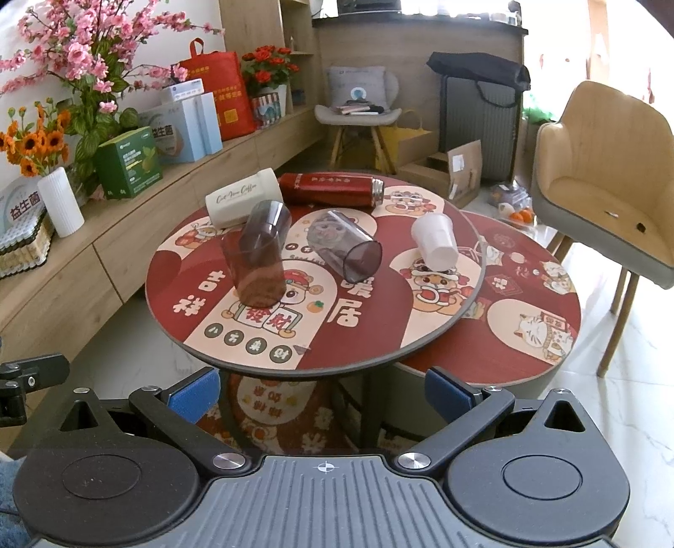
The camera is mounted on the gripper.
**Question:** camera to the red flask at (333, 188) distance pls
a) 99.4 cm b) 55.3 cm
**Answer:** b)

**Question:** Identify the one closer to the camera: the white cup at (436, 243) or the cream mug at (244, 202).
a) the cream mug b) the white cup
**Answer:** b)

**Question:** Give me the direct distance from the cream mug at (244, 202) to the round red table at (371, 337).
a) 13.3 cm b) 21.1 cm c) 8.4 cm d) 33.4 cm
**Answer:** d)

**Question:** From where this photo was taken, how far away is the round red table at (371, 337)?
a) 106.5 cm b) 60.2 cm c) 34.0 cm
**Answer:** c)

